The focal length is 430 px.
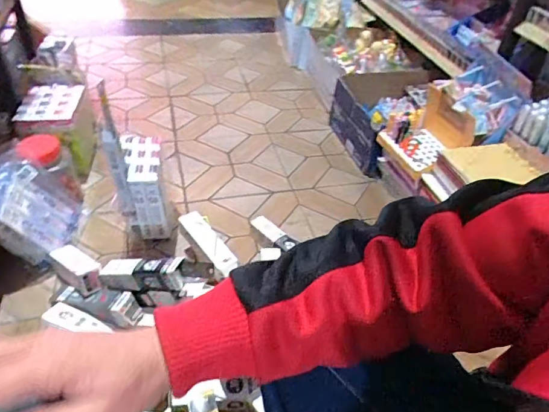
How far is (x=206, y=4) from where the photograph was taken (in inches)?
87.59

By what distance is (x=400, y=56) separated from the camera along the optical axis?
1.376 meters

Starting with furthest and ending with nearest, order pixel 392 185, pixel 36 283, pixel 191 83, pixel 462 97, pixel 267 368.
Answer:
pixel 191 83 > pixel 392 185 > pixel 462 97 > pixel 36 283 > pixel 267 368

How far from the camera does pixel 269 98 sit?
1.550 meters

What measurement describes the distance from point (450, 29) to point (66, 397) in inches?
48.85

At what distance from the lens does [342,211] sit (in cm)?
111.6

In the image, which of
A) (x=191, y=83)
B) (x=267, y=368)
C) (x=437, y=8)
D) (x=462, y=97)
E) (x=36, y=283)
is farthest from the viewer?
(x=191, y=83)

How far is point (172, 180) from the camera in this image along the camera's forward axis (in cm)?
113.8

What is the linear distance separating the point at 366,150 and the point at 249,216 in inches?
14.60

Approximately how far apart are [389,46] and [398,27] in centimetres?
6.5

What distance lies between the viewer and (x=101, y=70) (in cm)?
162.6

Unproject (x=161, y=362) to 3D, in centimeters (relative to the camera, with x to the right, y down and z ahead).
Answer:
(-7.5, 10.4, 28.7)

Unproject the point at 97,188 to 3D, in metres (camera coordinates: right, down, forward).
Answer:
(-0.455, -0.046, 1.107)

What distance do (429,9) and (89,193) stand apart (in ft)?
3.808

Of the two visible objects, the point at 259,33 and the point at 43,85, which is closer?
the point at 43,85

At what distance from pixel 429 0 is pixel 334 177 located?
672 mm

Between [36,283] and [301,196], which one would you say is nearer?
[36,283]

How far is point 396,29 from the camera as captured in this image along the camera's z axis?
1.420 m

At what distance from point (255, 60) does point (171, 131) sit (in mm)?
579

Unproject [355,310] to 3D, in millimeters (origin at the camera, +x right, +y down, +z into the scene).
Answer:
(60, 78, 321)

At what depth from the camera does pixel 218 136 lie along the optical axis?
4.467ft

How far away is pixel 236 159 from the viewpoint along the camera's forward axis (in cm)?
127.4
